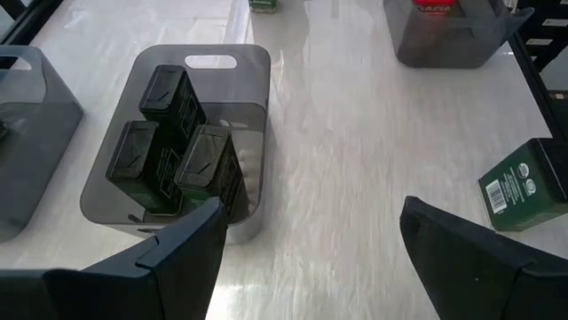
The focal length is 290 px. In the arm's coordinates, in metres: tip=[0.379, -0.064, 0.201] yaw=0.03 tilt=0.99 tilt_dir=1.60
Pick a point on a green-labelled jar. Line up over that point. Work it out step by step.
Green-labelled jar: at (524, 186)
Going straight down, the gripper lands at: (297, 307)
Offset right in the image ≈ 0.197 m
Offset up in the image ≈ 0.082 m
Image right, in the arm's axes = (cos(yaw), sin(yaw)) = (cos(0.03), sin(0.03)) = (1.000, 0.030)
Image up, in the arm's axes = (-sin(yaw), cos(yaw)) = (-0.030, 1.000)
Move = offset right × image right + offset up × image up = 0.197 × (1.000, 0.030) + 0.082 × (-0.030, 1.000) = (0.195, 0.088) m
New position = tip + move = (0.379, -0.064) + (0.195, 0.088) = (0.574, 0.024) m
Length of the move = √(0.195² + 0.088²) = 0.214 m
Lined up before moving (within 0.02 m)? 0.214 ≥ 0.02, so no
